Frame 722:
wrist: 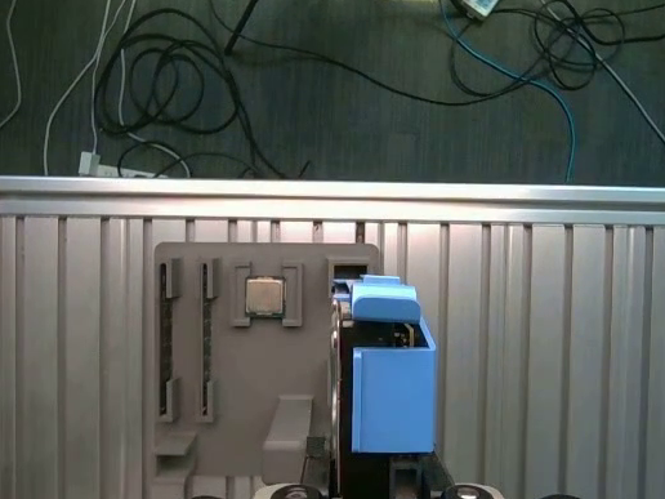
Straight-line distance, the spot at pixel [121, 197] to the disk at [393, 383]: 419 mm.
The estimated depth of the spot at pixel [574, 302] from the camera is 472 mm.
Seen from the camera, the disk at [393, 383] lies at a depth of 118 mm.
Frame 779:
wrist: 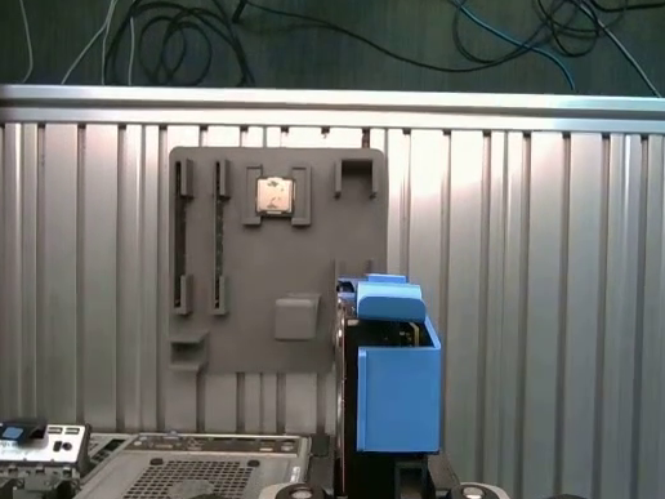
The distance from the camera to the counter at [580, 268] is 491 mm.
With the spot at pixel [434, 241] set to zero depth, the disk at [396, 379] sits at -377 mm.
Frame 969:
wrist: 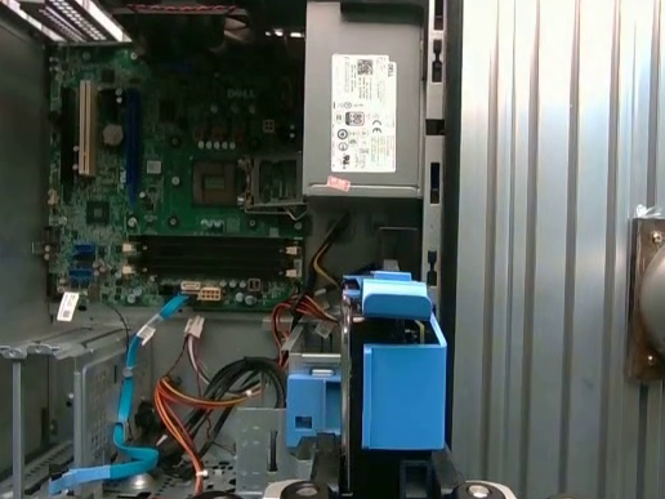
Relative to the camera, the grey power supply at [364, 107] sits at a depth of 337 mm.
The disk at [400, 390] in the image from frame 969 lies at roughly 118 mm from the camera.
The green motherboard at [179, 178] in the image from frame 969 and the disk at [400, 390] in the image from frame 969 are 407 mm apart.
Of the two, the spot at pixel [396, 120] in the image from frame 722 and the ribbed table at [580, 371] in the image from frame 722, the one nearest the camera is the ribbed table at [580, 371] in the image from frame 722.
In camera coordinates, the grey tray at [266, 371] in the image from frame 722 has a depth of 464 mm.
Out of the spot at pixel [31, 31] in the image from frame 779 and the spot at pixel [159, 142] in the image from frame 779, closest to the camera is the spot at pixel [159, 142] in the image from frame 779.
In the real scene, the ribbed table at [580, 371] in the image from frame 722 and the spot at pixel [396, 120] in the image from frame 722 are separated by 948 mm, point to point.
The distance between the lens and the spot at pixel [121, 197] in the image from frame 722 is 474 mm.
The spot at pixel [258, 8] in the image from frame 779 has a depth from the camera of 1328 mm.
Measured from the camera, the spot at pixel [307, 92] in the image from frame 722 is 1305 mm away.
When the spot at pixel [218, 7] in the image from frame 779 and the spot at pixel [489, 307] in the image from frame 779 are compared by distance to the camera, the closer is the spot at pixel [489, 307] in the image from frame 779.
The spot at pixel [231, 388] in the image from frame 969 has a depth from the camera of 448 mm.
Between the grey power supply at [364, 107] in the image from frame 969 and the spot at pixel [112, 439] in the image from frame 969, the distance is 324 mm.
